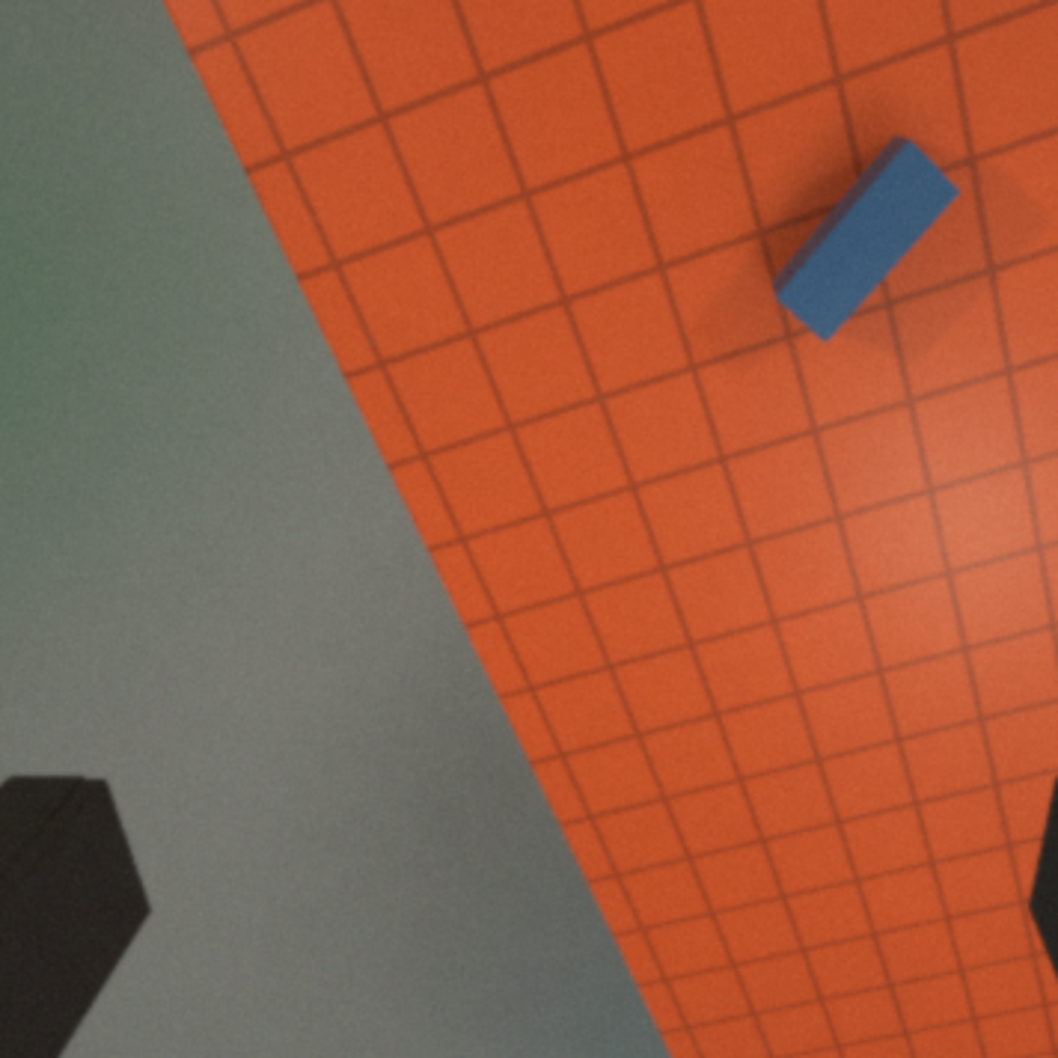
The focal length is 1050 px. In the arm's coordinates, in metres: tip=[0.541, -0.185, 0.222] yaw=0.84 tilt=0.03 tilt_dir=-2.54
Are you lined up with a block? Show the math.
Block: pixel (863, 236)
Where the gripper would land: (671, 342)
Offset right in the image ≈ 0.049 m
Offset up in the image ≈ 0.031 m
Image right, in the arm's axes = (cos(yaw), sin(yaw)) = (cos(0.84), sin(0.84)) = (0.667, 0.745)
Image up, in the arm's axes = (-sin(yaw), cos(yaw)) = (-0.745, 0.667)
Move = offset right × image right + offset up × image up = 0.049 × (0.667, 0.745) + 0.031 × (-0.745, 0.667) = (0.010, 0.057) m
Goal = tip + move = (0.541, -0.185) + (0.010, 0.057) = (0.551, -0.128) m
Distance to move = √(0.010² + 0.057²) = 0.058 m
Lined up (within 0.02 m)? 0.058 ≥ 0.02, so no
